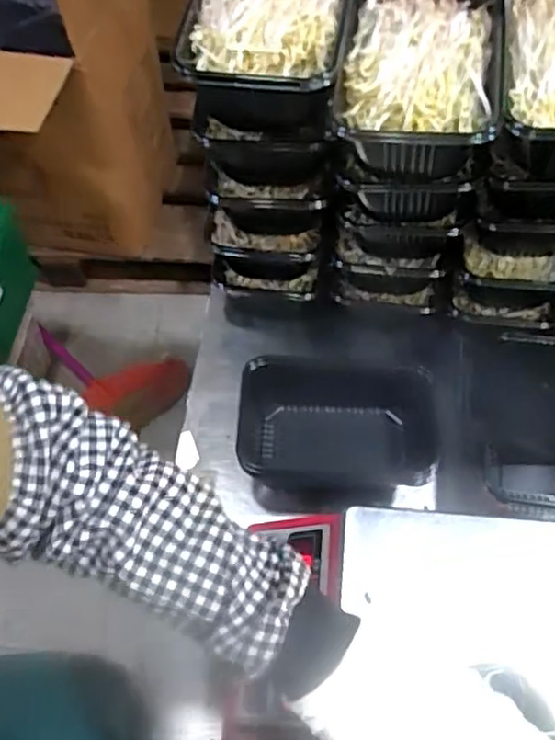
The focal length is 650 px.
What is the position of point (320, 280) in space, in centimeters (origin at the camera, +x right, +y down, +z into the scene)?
(4.7, -9.3, 70.5)

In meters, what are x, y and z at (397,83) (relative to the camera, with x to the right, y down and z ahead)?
(0.087, -0.203, 0.482)

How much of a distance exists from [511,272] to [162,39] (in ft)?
5.702

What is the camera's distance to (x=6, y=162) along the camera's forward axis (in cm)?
148.9

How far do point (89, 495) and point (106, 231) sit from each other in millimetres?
1339

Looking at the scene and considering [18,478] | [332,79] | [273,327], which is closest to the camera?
[18,478]

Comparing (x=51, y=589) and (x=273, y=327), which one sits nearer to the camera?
(x=51, y=589)

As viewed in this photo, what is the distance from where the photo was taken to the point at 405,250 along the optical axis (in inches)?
25.11

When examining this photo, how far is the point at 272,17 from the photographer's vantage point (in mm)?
500

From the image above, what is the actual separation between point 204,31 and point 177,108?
1551mm

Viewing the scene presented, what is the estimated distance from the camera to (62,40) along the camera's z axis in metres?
1.354

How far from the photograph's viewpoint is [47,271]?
5.831 feet

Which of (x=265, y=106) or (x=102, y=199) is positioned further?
(x=102, y=199)

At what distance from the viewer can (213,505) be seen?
378mm

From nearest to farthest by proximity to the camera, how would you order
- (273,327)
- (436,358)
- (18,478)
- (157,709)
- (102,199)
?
(18,478)
(157,709)
(436,358)
(273,327)
(102,199)

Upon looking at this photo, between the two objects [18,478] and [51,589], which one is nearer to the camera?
[18,478]

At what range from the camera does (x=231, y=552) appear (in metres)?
0.355

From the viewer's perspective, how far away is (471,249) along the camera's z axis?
2.149 ft

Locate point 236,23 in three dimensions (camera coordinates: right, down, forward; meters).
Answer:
(-0.029, -0.251, 0.497)

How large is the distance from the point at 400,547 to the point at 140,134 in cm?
118.8

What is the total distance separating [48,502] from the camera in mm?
345

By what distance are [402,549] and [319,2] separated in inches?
16.79

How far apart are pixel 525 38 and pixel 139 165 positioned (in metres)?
1.074
